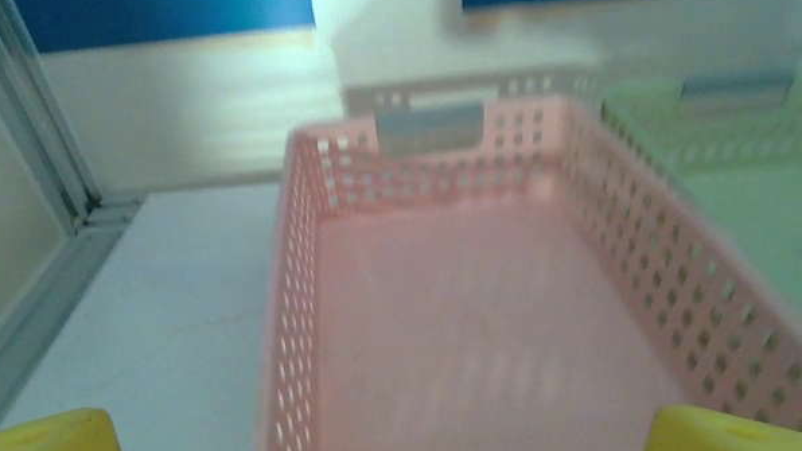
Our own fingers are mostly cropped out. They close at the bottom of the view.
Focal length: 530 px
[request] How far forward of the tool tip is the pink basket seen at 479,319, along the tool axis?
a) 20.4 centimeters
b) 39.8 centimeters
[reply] a
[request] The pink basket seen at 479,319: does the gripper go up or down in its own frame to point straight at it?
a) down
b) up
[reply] a
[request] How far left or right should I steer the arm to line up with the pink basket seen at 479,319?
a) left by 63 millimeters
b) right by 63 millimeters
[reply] b
